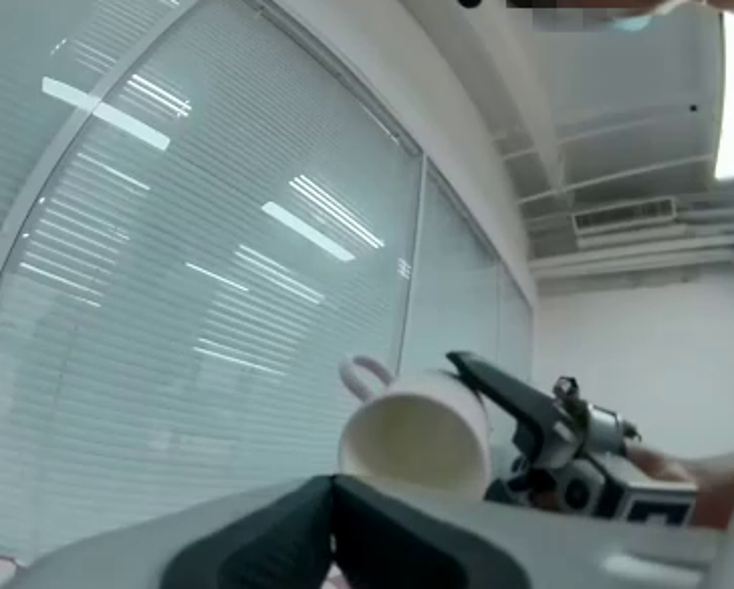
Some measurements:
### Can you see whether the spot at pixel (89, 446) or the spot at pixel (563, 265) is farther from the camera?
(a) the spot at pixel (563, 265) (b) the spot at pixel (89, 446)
a

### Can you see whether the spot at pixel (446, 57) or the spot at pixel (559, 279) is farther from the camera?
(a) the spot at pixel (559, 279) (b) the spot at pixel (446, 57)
a

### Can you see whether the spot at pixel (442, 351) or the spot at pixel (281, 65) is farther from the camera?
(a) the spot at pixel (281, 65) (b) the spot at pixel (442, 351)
b

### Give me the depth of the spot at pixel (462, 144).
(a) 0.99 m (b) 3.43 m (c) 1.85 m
c

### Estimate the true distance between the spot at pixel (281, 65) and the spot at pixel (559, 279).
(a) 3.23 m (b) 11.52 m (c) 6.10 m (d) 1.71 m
a

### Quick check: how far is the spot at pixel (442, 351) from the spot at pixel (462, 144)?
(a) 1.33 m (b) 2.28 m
a

